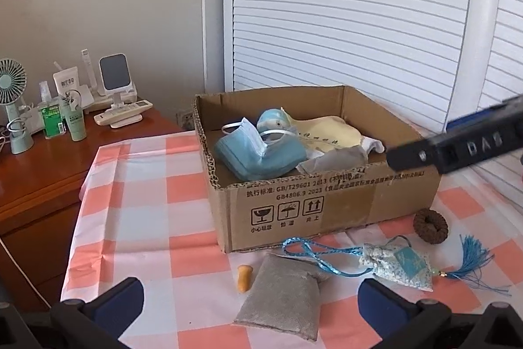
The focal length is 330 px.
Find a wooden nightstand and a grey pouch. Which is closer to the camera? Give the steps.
Wooden nightstand: pixel (31, 191), depth ≈ 48.1 cm
Grey pouch: pixel (282, 300), depth ≈ 24.8 cm
Compare the depths: 24.8 < 48.1
Closer to the camera: grey pouch
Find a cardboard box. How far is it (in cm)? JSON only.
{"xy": [255, 213], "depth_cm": 28.2}
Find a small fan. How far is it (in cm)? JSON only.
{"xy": [6, 79], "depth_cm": 52.0}
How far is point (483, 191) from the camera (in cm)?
38.4
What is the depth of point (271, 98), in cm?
48.0
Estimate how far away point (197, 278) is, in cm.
28.6
